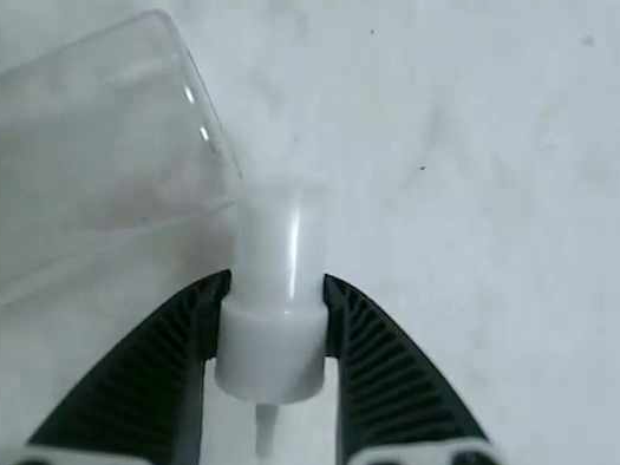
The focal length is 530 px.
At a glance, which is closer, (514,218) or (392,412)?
(392,412)

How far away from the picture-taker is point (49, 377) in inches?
5.68

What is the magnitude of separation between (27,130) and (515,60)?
130mm

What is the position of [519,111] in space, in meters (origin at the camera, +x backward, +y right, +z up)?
(-0.151, 0.057, 0.033)

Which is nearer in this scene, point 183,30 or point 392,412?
point 392,412

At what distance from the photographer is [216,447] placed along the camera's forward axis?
154mm

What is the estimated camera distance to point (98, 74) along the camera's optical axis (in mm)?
133

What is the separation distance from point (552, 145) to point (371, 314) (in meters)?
0.077

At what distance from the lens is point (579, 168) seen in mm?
156

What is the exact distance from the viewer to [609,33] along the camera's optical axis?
15.2 cm

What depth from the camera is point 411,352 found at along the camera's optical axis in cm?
10.7

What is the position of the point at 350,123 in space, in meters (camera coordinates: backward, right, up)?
(-0.145, 0.011, 0.029)

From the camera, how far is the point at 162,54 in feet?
0.440

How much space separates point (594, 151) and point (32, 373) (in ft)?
0.551

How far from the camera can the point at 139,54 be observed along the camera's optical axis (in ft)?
0.438

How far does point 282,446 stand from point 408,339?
0.068 meters

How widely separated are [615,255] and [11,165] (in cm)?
16.9

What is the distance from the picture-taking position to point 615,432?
17.1 centimetres

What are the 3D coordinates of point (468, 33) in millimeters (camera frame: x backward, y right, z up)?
(-146, 42, 53)

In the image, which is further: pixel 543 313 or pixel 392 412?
pixel 543 313
